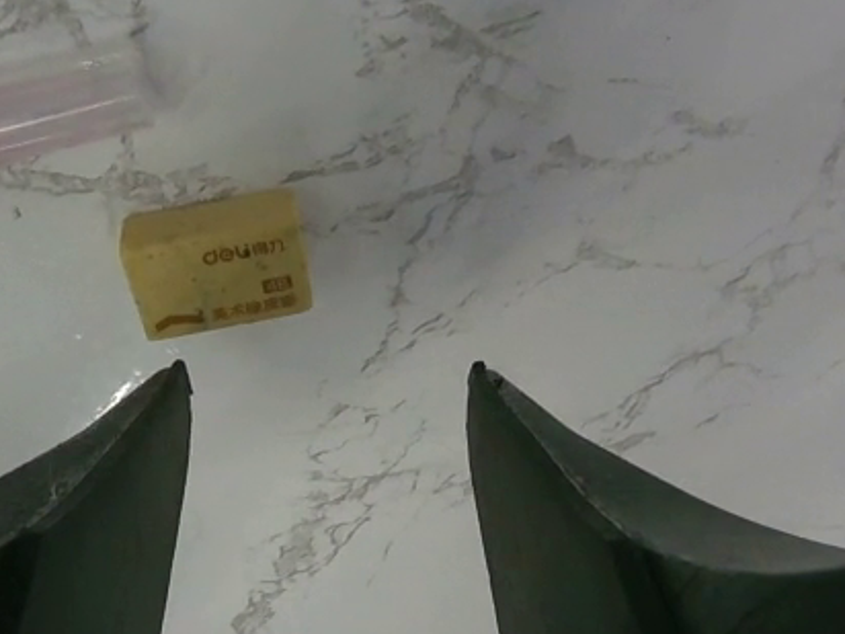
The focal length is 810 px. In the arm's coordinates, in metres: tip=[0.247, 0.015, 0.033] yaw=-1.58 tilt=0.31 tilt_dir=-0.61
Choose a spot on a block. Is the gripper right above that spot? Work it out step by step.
Block: at (216, 263)
Going straight down, the gripper lands at: (306, 308)
Gap right in the picture: about -0.017 m
Gap up in the picture: about 0.022 m
Picture right, in the arm's axes = (cos(yaw), sin(yaw)) = (cos(-1.58), sin(-1.58)) = (-0.009, -1.000)
Picture up, in the arm's axes = (-sin(yaw), cos(yaw)) = (1.000, -0.009)
Move = gap right * picture right + gap up * picture up = -0.017 * (-0.009, -1.000) + 0.022 * (1.000, -0.009) = (0.022, 0.017) m
Target = tip + move = (0.247, 0.015) + (0.022, 0.017) = (0.269, 0.032) m
Distance to move = sqrt(0.022^2 + 0.017^2) = 0.028 m
Lined up (within 0.02 m)? 0.028 >= 0.02, so no
